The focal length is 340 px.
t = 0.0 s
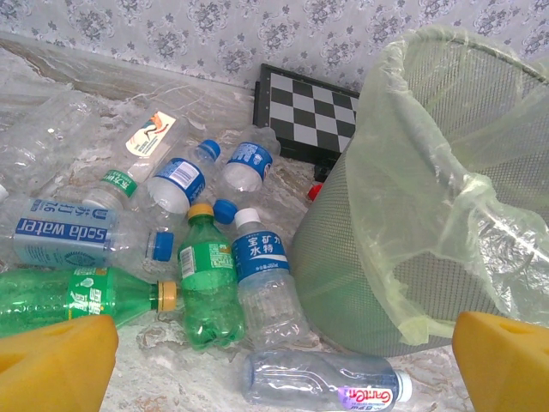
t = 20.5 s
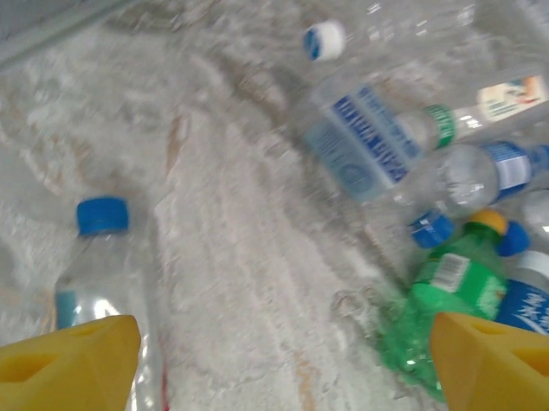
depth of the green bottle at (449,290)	252 mm
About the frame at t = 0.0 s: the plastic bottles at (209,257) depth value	348 mm
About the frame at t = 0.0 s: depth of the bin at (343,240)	298 mm
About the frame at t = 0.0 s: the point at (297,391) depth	317 mm
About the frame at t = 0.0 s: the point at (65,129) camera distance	390 mm
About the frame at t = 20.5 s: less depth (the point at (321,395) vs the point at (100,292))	the point at (100,292)
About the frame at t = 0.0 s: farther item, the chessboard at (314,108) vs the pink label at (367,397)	the chessboard
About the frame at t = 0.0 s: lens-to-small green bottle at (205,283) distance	338 mm
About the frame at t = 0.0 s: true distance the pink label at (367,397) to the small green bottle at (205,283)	197 mm
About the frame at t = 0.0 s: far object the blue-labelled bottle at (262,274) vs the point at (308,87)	the point at (308,87)
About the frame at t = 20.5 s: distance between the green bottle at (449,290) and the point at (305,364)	124 mm
